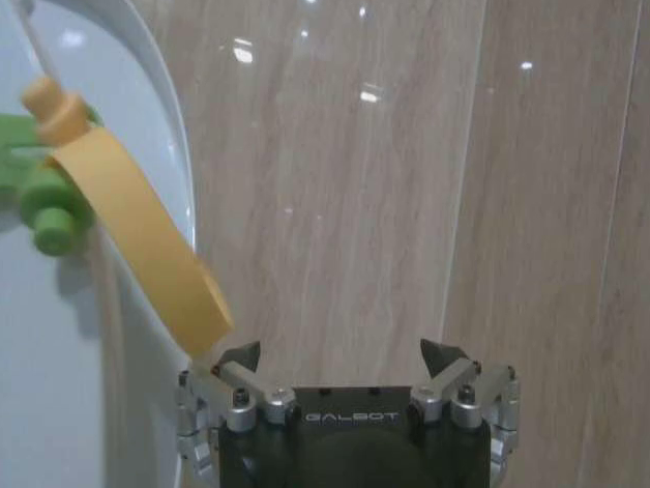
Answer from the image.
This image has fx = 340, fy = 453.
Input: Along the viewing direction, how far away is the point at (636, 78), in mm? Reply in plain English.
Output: The point at (636, 78) is at a depth of 281 millimeters.
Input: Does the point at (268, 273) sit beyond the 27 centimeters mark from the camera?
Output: Yes.
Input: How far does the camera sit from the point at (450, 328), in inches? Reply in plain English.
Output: Along the camera's viewing axis, the point at (450, 328) is 19.8 inches out.
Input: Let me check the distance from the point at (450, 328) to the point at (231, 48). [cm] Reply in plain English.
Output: As the crow flies, the point at (450, 328) to the point at (231, 48) is 44.0 centimeters.
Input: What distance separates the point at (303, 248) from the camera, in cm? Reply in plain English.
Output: Seen from the camera, the point at (303, 248) lies at a depth of 49.4 centimeters.
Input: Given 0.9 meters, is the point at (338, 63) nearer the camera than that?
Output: Yes.
